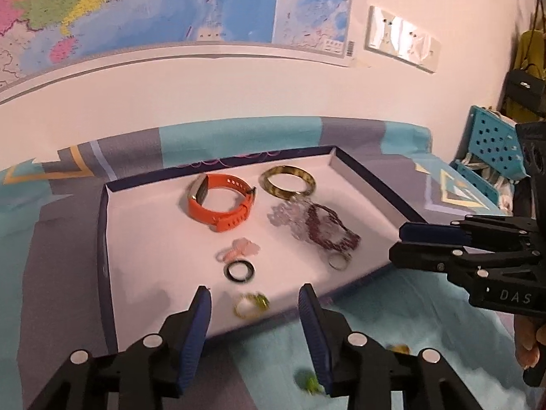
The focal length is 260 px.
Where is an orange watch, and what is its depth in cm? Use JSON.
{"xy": [223, 221], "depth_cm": 22.3}
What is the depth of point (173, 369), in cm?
6.8
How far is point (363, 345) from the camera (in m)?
0.072
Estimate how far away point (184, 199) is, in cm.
26.2
